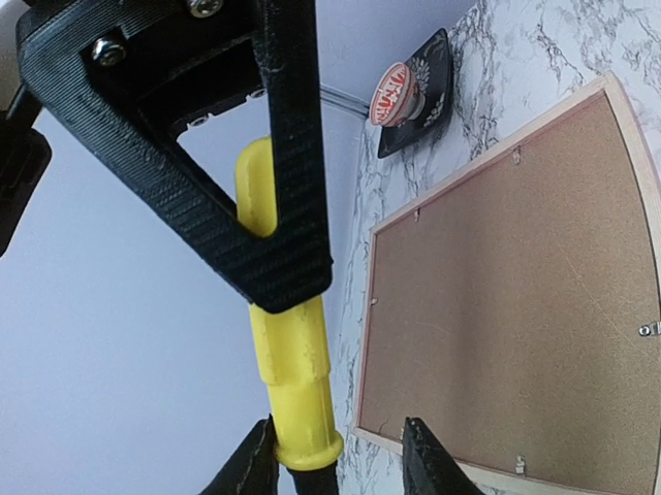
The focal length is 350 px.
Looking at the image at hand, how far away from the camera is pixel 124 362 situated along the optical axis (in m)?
0.510

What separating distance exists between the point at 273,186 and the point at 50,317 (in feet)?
2.126

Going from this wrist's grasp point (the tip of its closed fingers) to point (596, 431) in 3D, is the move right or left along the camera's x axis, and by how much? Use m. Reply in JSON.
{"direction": "right", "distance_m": 0.178}

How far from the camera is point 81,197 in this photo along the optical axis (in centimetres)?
53.3

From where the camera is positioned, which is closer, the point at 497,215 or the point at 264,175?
the point at 264,175

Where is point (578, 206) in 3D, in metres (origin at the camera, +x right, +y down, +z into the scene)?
(0.194, -0.038, 0.232)

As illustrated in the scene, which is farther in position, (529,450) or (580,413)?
(529,450)

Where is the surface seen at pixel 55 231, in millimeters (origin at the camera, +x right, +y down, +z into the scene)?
(-524, -43, 501)

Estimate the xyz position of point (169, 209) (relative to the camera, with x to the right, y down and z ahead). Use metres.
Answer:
(-0.032, -0.008, 0.061)

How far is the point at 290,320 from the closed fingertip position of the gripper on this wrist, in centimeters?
4.5

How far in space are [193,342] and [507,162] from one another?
556 millimetres

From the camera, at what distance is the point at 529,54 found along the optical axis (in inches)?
12.42

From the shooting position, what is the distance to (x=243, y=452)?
0.237 ft

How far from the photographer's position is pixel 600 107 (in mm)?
217

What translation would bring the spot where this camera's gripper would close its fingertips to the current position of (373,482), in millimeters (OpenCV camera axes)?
(50, 269, 327)

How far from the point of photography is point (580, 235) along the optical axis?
0.744 feet

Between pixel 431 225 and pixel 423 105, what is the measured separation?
8.60 inches

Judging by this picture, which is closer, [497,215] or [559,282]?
[559,282]

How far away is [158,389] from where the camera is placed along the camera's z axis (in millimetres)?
523

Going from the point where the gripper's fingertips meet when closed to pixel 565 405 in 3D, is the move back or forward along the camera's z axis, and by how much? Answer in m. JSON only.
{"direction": "forward", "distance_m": 0.111}

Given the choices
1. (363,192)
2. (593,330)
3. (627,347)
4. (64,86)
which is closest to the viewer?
(64,86)

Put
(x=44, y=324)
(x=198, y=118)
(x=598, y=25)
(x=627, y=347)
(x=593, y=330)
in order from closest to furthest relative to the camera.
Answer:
(x=198, y=118) < (x=627, y=347) < (x=593, y=330) < (x=598, y=25) < (x=44, y=324)

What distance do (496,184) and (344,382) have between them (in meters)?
0.415

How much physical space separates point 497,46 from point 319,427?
0.483 metres

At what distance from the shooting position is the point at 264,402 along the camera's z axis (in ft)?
1.937

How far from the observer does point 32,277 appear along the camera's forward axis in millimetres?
465

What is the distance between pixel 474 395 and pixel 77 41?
35.4 cm
